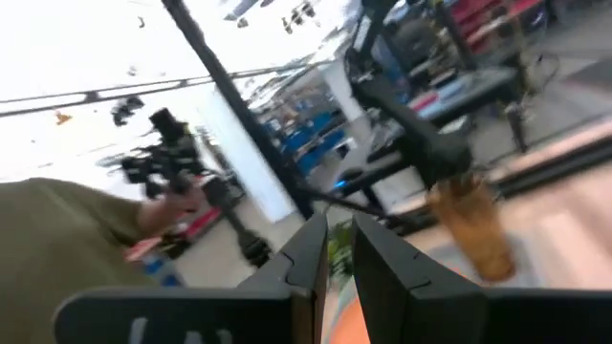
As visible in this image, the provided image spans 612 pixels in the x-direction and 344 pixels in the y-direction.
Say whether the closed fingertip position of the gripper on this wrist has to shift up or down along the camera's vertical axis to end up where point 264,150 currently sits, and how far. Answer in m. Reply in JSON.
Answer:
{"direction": "up", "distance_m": 0.080}

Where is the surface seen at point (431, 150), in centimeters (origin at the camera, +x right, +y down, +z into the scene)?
(26.5, -5.2, 67.7)

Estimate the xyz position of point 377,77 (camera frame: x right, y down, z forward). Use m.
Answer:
(0.163, -0.236, 0.756)

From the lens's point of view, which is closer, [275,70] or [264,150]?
[264,150]

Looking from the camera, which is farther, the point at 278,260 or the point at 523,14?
the point at 523,14

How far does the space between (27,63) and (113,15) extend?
91.6 cm

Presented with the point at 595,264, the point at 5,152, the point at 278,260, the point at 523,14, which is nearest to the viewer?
the point at 278,260

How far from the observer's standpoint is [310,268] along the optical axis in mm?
67

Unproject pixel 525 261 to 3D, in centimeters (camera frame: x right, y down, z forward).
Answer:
(34.5, 14.0, 49.3)

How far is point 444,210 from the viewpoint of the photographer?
46.0 cm

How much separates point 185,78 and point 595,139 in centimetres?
475.5

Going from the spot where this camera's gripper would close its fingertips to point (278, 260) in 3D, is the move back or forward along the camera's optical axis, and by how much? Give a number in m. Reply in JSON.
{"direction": "back", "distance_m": 0.039}

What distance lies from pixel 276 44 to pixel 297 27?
16.09 inches

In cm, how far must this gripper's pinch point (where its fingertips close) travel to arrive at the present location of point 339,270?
65.1

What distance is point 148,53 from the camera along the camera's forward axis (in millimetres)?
3874

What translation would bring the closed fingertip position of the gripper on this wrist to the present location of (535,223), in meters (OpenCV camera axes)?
(0.400, 0.070, 0.450)

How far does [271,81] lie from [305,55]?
2.195ft

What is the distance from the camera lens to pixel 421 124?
2.348ft

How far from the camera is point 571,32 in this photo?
418.2cm

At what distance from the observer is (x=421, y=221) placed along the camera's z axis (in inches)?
30.10

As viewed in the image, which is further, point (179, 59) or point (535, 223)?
point (179, 59)

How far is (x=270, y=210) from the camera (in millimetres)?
4903

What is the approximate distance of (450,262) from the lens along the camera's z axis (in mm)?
592

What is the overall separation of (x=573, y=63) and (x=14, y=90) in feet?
20.327

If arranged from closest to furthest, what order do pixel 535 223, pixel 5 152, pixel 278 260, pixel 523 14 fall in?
pixel 278 260, pixel 535 223, pixel 5 152, pixel 523 14

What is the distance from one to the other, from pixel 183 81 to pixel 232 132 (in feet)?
3.243

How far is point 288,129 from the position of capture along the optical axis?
5.079 m
